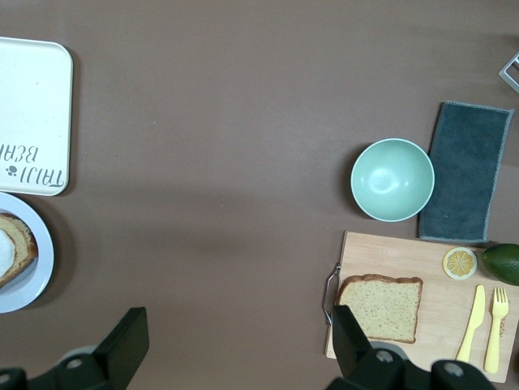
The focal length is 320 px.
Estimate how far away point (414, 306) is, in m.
0.55
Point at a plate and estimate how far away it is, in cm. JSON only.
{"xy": [26, 288], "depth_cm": 55.5}
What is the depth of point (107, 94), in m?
0.55
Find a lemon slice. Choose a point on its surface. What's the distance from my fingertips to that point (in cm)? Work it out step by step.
Where the fingertips would meet: at (240, 310), depth ~ 16.4 cm
Lemon slice: at (460, 260), depth ~ 54.9 cm
Forward = object depth - fingertip depth = 54.9 - 16.4 = 38.5 cm
Right of the fingertips ~ 36.2 cm
Down from the fingertips ~ 5.3 cm
Total distance = sqrt(forward**2 + right**2 + down**2) = sqrt(38.5**2 + 36.2**2 + 5.3**2) = 53.1 cm
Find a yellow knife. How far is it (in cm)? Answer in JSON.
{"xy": [478, 306], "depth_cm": 55.7}
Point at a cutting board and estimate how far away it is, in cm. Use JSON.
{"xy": [395, 257], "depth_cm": 55.5}
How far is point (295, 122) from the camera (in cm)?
54.5
